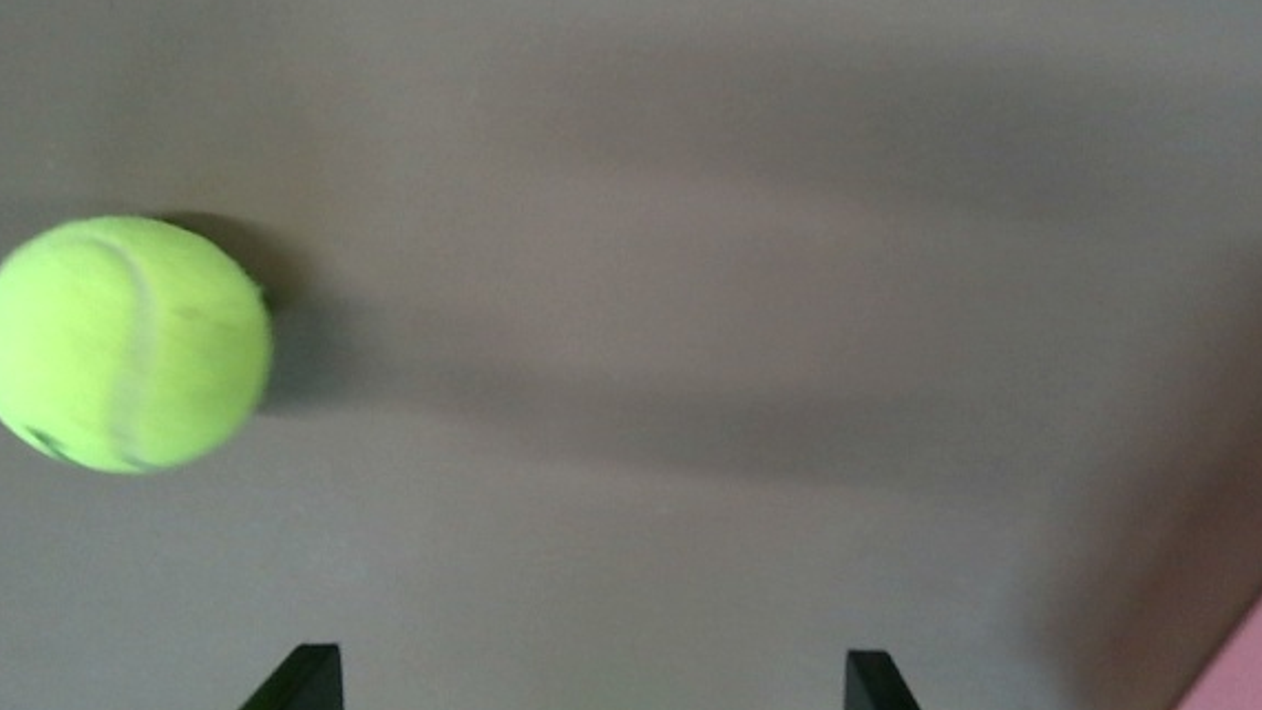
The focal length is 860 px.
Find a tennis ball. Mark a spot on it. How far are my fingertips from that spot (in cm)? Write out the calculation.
Where the fingertips would meet: at (601, 669), depth: about 16.4 cm
Tennis ball: at (118, 330), depth: about 20.6 cm
Ahead = object depth - fingertip depth = 20.6 - 16.4 = 4.2 cm
Right of the fingertips: about -12.0 cm
Down from the fingertips: about -6.6 cm
Total distance = sqrt(ahead^2 + right^2 + down^2) = sqrt(4.2^2 + (-12.0)^2 + (-6.6)^2) = 14.3 cm
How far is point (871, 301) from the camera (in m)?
0.258
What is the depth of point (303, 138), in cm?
22.9
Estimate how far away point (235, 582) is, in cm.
31.5
